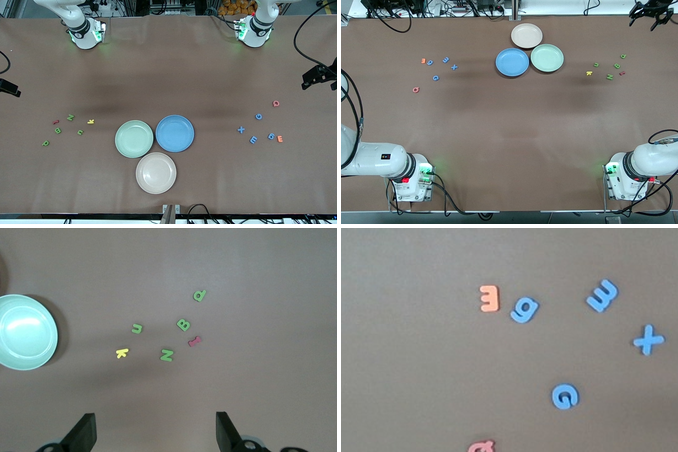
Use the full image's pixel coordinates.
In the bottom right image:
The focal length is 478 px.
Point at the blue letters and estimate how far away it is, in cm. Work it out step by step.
Position in the image: (602, 296)
Edges: (592, 309), (613, 284)
Size in the image = √((613 − 592)² + (309 − 284)²) = 33 px
Real size ≈ 3.9 cm
Distance from the camera = focal length × real size ÷ size in the image = 478 × 3.9 ÷ 33 = 56.5 cm
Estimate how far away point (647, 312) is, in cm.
60.0
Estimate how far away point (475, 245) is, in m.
0.590
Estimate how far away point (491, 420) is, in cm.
61.8
